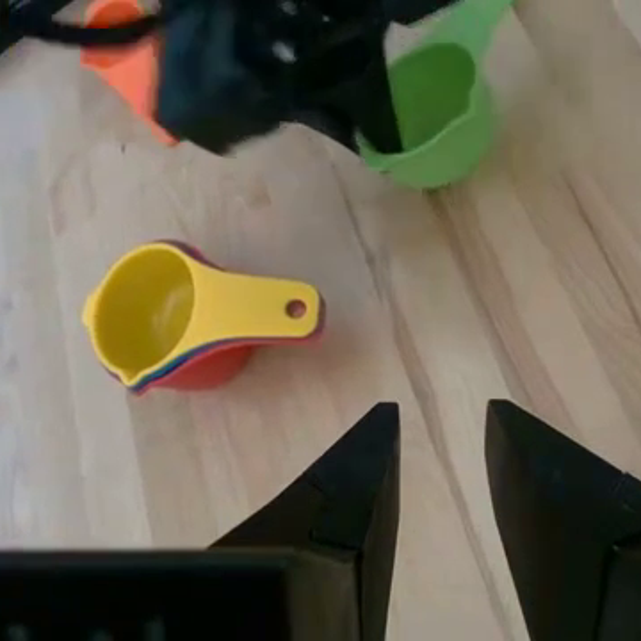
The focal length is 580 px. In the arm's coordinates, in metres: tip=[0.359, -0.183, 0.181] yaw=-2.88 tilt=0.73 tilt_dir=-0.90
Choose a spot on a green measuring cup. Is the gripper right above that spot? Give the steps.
Green measuring cup: pixel (438, 88)
Spot straight below the gripper: (550, 477)
Gap right in the image: about -0.037 m
Gap up in the image: about 0.196 m
Image right, in the arm's axes = (cos(yaw), sin(yaw)) = (cos(-2.88), sin(-2.88)) = (-0.966, -0.259)
Image up, in the arm's axes = (-sin(yaw), cos(yaw)) = (0.259, -0.966)
Move = gap right * image right + gap up * image up = -0.037 * (-0.966, -0.259) + 0.196 * (0.259, -0.966) = (0.087, -0.180) m
Goal = tip + move = (0.359, -0.183) + (0.087, -0.180) = (0.446, -0.363) m
Length of the move = sqrt(0.087^2 + (-0.180)^2) = 0.200 m
Lined up (within 0.02 m)? 0.200 >= 0.02, so no
